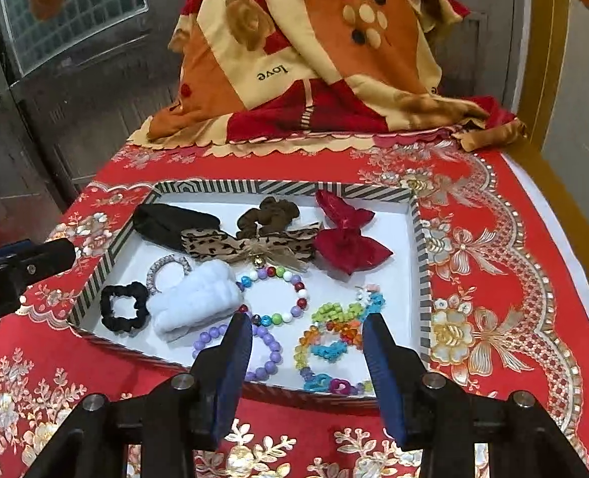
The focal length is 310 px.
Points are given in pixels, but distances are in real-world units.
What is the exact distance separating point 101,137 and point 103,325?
35.38 inches

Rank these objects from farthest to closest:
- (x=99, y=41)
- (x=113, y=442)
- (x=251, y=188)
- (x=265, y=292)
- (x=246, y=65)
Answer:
1. (x=99, y=41)
2. (x=246, y=65)
3. (x=251, y=188)
4. (x=265, y=292)
5. (x=113, y=442)

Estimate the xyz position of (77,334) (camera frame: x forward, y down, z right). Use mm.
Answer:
(278, 106, -247)

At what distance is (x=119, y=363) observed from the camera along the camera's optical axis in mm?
252

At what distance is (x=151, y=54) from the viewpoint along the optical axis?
0.683m

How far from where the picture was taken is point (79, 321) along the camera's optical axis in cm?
26.1

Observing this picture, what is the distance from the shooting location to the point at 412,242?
306 mm

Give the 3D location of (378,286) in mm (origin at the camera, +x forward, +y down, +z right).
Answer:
(271, 43, 75)

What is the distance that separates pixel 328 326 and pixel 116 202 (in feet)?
1.312

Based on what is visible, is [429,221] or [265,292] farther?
[429,221]

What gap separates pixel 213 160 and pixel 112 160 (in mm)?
242

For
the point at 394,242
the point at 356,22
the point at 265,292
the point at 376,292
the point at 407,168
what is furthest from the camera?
the point at 356,22

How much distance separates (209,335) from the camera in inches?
10.43

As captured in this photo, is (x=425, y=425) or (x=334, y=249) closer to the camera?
(x=425, y=425)

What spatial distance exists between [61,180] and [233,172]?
109.5 cm

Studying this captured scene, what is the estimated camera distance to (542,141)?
0.633 meters

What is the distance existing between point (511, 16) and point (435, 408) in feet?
2.853

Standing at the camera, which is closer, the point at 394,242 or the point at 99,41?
the point at 394,242

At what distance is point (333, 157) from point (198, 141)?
25.3 centimetres

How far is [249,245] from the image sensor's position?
316 mm

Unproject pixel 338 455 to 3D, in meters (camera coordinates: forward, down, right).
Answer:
(0.186, 0.158, 0.031)

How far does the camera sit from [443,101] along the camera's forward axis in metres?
0.464

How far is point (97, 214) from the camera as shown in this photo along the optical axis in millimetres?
436
